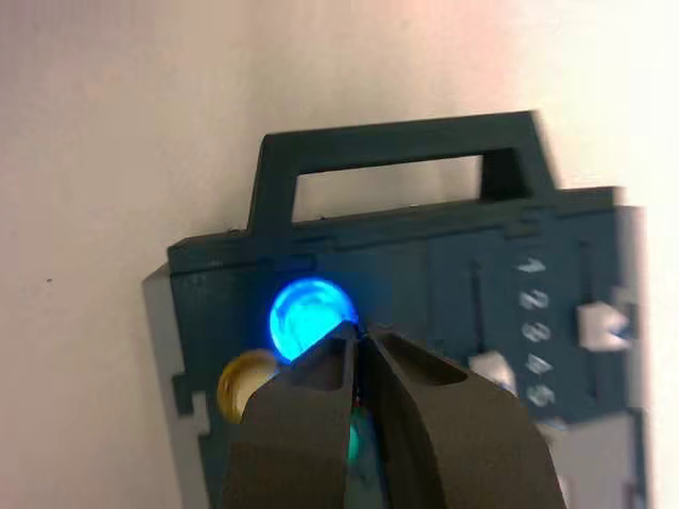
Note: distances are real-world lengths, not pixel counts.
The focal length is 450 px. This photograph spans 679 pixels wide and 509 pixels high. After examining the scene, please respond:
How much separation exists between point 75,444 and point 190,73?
21.0 cm

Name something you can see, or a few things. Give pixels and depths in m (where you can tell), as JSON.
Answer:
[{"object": "yellow button", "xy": [243, 385]}, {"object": "blue button", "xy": [310, 316], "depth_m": 0.168}, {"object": "box handle", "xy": [390, 142], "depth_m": 0.179}]

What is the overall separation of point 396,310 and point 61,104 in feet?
0.643

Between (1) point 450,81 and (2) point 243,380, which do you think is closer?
(2) point 243,380

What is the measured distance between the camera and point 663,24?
0.308m

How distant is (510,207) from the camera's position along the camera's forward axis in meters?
0.194

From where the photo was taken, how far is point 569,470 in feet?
0.705

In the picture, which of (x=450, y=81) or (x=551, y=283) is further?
(x=450, y=81)

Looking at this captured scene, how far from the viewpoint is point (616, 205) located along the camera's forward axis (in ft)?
0.683

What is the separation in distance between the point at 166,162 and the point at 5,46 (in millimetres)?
92

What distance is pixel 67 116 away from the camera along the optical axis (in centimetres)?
22.5

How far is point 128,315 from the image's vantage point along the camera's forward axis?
0.240m

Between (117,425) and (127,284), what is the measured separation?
7.9cm

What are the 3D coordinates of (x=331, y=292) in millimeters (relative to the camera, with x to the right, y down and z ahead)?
(-3, 15, 175)

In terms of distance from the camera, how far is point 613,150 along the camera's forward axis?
307 millimetres

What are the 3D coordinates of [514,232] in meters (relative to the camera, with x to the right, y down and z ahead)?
(0.075, -0.009, 0.195)

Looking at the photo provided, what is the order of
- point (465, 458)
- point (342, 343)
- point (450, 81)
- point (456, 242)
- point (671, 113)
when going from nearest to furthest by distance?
point (465, 458), point (342, 343), point (456, 242), point (450, 81), point (671, 113)

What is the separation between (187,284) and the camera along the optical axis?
6.42 inches
